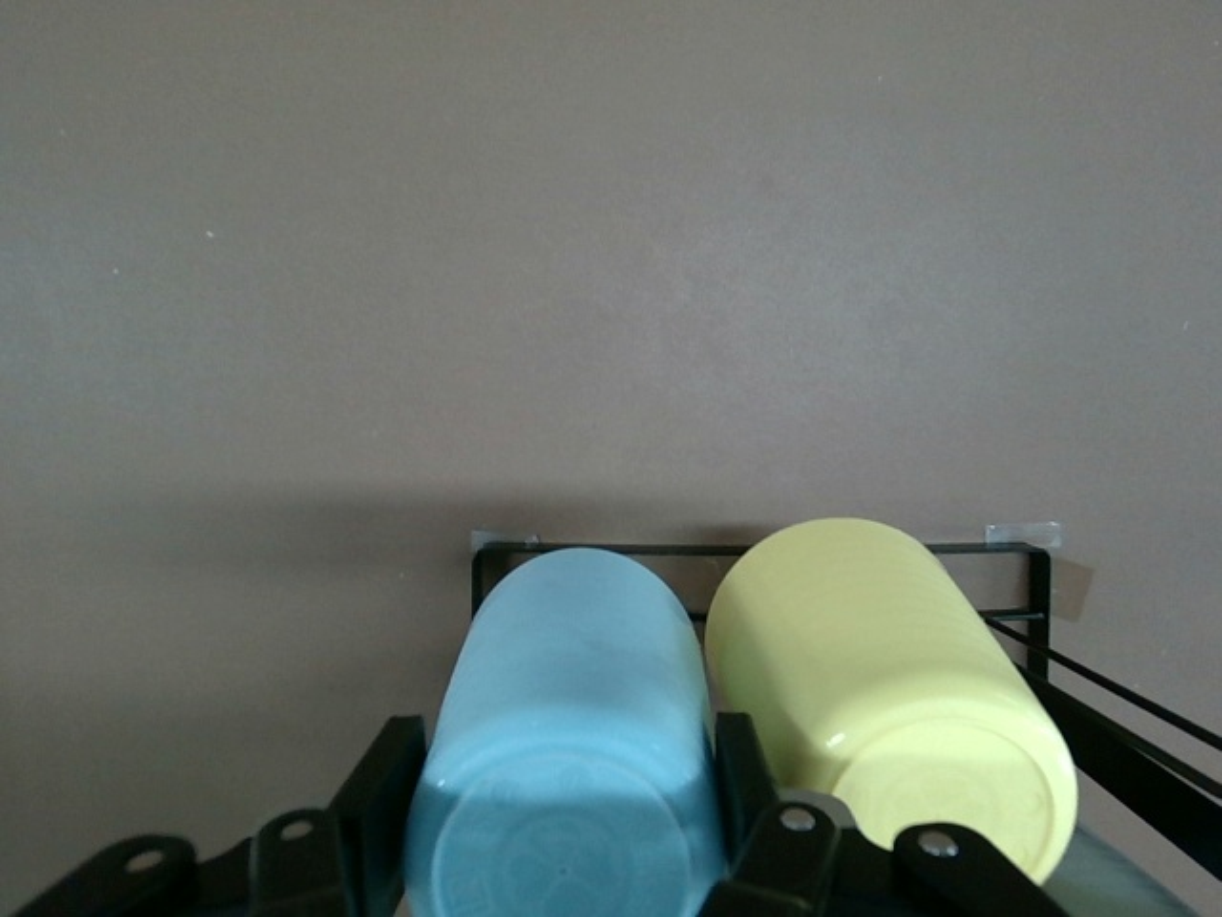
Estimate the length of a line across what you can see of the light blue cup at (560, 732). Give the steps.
Physical span ≈ 5.4 cm
Endpoints: (436, 732), (707, 732)
Span in pixels = 707 - 436 = 271 px
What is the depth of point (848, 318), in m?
0.296
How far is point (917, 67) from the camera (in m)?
0.288
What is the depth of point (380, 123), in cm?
28.7
